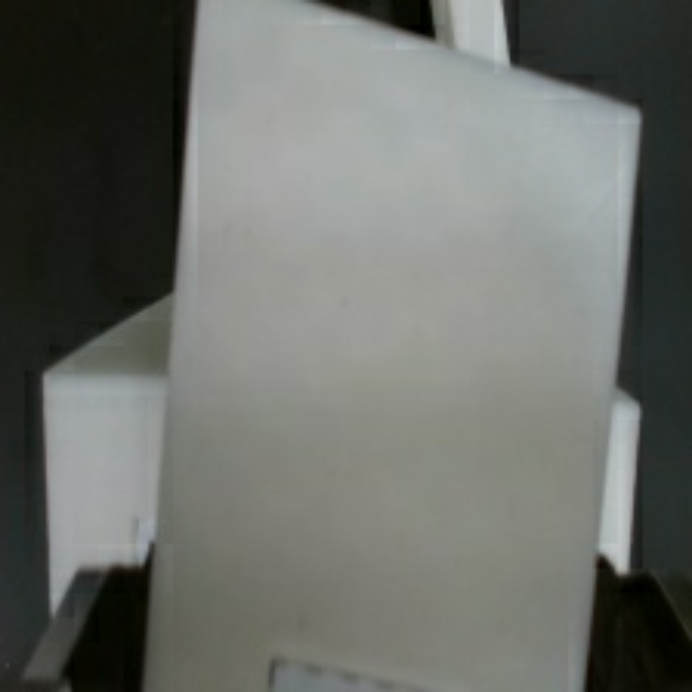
camera proximity the spot at pixel (7, 474) vs the spot at pixel (415, 607): The spot at pixel (415, 607).
the spot at pixel (100, 168)–the spot at pixel (415, 607) distance: 21 cm.
measured depth of the spot at pixel (390, 511): 7 cm.
the spot at pixel (100, 168) distance from lens: 22 cm.
